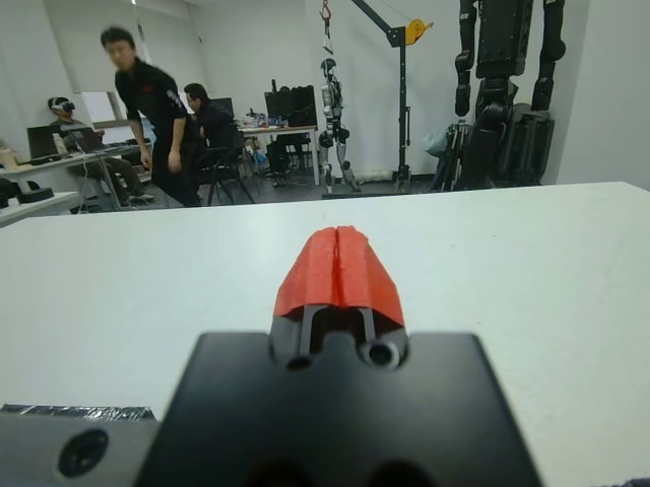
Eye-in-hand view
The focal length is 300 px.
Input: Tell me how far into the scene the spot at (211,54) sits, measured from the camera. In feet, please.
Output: Approx. 12.3 feet.
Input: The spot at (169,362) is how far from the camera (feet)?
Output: Approx. 0.8 feet.
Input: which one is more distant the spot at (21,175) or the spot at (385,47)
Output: The spot at (385,47).
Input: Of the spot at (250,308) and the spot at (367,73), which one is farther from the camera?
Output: The spot at (367,73).
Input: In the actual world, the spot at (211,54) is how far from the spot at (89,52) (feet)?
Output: Approx. 4.3 feet.
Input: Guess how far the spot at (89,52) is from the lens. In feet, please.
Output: Approx. 10.8 feet.
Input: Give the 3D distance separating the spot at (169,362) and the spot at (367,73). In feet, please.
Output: Approx. 10.4 feet.
